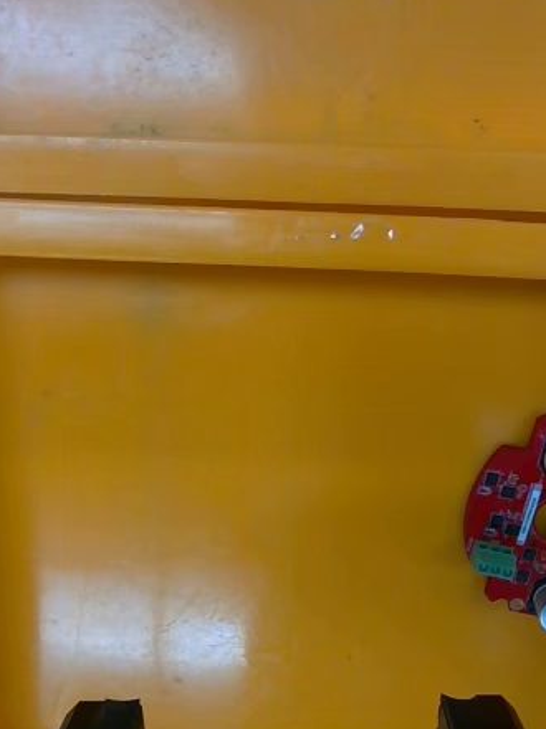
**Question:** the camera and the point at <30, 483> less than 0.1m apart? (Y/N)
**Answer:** N

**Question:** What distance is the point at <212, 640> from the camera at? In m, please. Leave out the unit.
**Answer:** 0.284

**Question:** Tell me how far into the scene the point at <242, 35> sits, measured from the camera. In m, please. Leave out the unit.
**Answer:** 0.227

